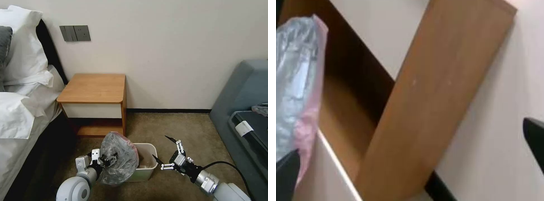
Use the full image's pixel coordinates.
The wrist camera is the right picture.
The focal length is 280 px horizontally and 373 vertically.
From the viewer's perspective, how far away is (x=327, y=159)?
0.278 metres

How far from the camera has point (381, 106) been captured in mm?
832

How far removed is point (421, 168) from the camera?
0.713m

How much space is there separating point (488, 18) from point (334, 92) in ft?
1.388

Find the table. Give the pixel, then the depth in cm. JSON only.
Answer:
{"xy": [439, 81], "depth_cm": 55.0}

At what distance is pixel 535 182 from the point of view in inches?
25.30

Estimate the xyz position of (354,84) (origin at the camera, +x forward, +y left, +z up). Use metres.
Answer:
(0.836, 0.168, 0.035)

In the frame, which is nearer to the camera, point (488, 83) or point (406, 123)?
point (406, 123)

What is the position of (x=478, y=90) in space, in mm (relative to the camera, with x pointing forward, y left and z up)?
(721, -173, 19)

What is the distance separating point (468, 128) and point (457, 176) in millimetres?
102

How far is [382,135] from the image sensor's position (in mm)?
503

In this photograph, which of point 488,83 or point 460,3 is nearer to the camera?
point 460,3

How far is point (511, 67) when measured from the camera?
2.200ft

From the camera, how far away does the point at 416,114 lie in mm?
551

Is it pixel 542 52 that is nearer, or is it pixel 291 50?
pixel 291 50

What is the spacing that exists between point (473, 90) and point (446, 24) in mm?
260

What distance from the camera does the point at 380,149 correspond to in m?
0.522

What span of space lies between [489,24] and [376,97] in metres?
0.394
